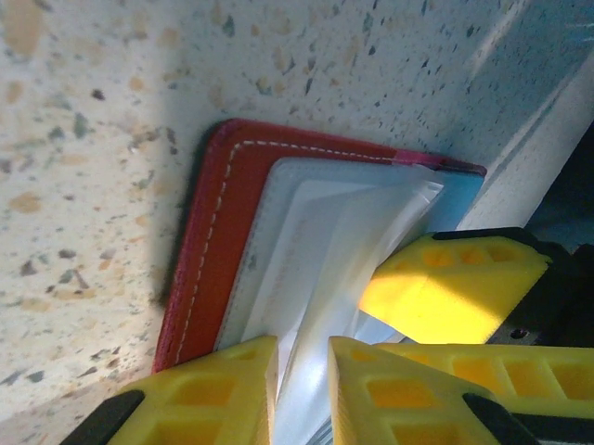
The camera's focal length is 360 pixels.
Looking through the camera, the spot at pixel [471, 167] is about 16.3 cm away.
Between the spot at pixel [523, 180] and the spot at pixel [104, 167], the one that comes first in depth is the spot at pixel [104, 167].
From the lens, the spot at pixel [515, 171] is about 26.5 cm away.
